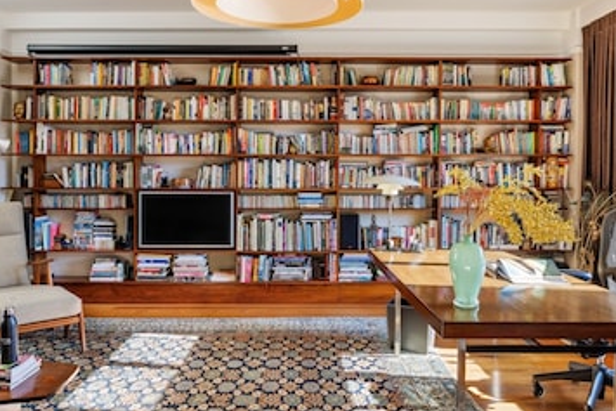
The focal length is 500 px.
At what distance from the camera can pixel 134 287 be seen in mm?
4634

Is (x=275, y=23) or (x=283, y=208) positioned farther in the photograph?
(x=283, y=208)

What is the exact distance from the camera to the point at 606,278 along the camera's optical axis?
3.02 meters

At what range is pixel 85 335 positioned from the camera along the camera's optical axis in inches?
147

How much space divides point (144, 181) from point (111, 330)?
1.43 metres

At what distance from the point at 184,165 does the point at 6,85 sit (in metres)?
1.79

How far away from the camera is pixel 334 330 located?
397 centimetres

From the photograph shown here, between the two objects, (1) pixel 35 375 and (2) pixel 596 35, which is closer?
(1) pixel 35 375

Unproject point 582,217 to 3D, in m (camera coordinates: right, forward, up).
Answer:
(2.41, 4.43, -0.10)

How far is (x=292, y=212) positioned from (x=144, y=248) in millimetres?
1429

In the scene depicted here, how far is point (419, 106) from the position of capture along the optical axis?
4683 millimetres

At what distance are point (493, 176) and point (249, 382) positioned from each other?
3.03 m

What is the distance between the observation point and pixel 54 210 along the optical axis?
4860 millimetres

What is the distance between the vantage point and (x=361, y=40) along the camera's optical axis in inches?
188

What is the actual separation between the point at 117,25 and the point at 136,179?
4.87ft

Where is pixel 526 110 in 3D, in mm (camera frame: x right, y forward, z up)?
(2066, 4702, 914)

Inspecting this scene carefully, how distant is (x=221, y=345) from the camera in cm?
359

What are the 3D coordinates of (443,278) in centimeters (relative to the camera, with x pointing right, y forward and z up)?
(70, 261, -37)

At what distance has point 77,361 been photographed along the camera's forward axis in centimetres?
326

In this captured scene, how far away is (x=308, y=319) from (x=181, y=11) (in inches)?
120

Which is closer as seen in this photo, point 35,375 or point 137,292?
point 35,375
